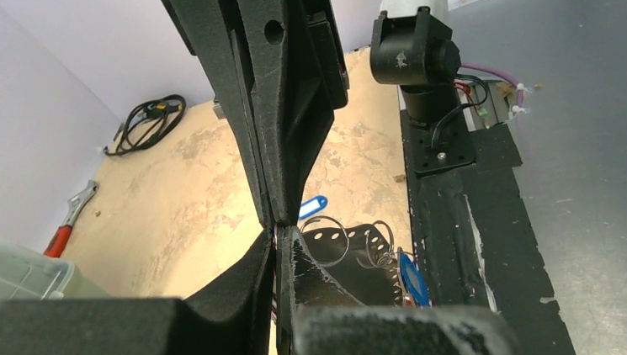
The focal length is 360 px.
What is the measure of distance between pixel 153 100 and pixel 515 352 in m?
0.97

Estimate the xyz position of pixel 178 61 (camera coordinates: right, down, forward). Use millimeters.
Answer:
(-307, -261, 800)

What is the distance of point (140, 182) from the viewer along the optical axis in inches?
27.89

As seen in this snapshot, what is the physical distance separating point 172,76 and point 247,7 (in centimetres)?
78.2

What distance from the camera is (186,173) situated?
0.66 metres

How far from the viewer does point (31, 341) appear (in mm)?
31

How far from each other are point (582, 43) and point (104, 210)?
2.704ft

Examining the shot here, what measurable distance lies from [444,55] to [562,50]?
8.28 inches

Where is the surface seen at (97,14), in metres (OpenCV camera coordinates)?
(-0.451, -0.339, 0.727)

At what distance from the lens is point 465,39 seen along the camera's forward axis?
0.56 m

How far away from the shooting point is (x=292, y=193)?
0.477 ft

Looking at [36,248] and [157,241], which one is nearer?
[157,241]

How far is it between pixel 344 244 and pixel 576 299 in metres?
0.22

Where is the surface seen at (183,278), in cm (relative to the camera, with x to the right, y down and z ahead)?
(-18.2, 14.1, 49.6)

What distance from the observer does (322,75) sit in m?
0.17

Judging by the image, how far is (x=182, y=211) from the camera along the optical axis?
593 mm

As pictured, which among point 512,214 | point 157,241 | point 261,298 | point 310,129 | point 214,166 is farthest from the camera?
point 214,166

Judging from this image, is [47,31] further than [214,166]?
Yes

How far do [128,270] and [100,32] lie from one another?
533 mm

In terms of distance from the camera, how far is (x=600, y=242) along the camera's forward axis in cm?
31.6

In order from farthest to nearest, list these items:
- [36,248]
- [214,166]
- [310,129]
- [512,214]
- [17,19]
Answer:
[17,19], [36,248], [214,166], [512,214], [310,129]

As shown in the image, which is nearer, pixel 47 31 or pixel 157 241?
pixel 157 241

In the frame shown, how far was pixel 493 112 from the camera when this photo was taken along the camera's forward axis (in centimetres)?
45.0
